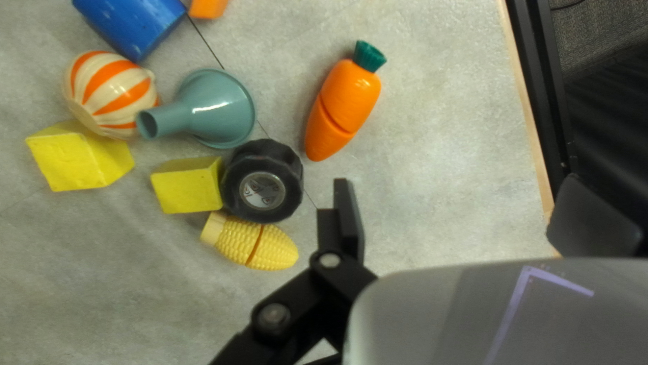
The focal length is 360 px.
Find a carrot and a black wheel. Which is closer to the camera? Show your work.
Carrot: at (345, 102), depth ~ 21.4 cm
Black wheel: at (261, 181), depth ~ 24.4 cm
Comparison: 21.4 < 24.4
Answer: carrot
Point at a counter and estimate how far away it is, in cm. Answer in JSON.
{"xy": [432, 135], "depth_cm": 26.1}
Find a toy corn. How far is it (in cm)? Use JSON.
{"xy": [250, 242], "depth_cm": 26.7}
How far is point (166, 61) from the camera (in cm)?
22.9
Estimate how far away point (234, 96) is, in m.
0.23
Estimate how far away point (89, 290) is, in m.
0.33
